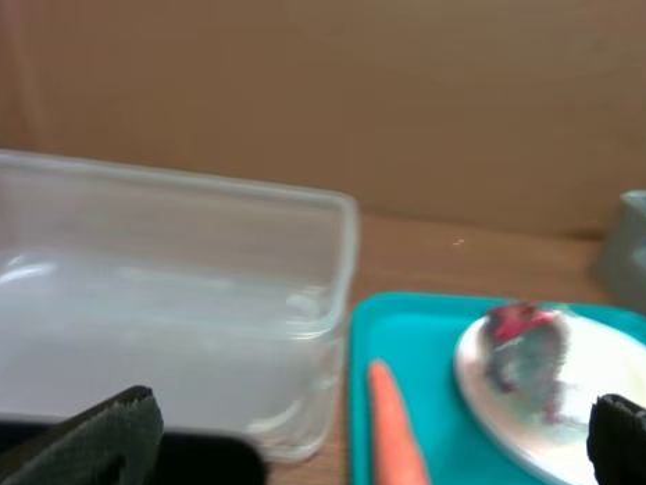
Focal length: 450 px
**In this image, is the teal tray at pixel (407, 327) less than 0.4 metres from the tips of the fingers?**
Yep

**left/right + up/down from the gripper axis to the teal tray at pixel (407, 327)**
Right 0.028 metres, down 0.166 metres

